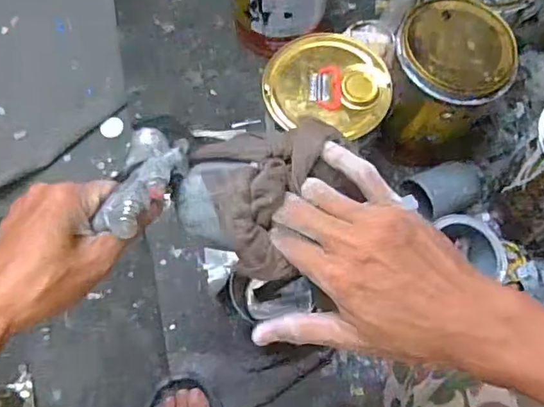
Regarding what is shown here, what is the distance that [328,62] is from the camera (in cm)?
65.9

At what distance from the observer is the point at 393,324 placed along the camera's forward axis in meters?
0.320

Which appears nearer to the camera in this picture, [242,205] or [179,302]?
[242,205]

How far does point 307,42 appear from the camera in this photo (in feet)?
2.211

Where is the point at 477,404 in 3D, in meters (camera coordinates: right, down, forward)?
(0.174, 0.170, 0.453)

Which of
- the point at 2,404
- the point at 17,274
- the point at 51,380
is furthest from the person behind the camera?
the point at 51,380

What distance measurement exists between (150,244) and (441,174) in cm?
45.5

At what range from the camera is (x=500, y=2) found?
2.361ft

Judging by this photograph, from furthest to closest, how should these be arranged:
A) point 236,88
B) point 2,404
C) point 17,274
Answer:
point 236,88 > point 2,404 > point 17,274

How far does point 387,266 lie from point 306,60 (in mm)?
411

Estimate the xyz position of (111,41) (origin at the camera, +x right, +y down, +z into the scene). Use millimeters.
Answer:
(-295, -296, 915)

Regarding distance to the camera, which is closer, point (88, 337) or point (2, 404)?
point (2, 404)

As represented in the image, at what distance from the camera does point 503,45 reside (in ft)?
2.231

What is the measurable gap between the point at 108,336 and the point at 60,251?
1.492 ft

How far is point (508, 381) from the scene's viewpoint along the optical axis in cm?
30.2

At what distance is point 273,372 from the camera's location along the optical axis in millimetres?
718

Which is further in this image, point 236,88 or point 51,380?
point 236,88

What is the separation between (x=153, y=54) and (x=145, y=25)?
0.068m

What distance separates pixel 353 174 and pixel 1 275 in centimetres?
22.9

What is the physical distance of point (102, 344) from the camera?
735mm

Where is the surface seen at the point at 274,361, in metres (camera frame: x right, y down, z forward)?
(0.003, 0.214, 0.718)

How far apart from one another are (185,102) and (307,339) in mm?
611

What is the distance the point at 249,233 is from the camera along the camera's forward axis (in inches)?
12.90
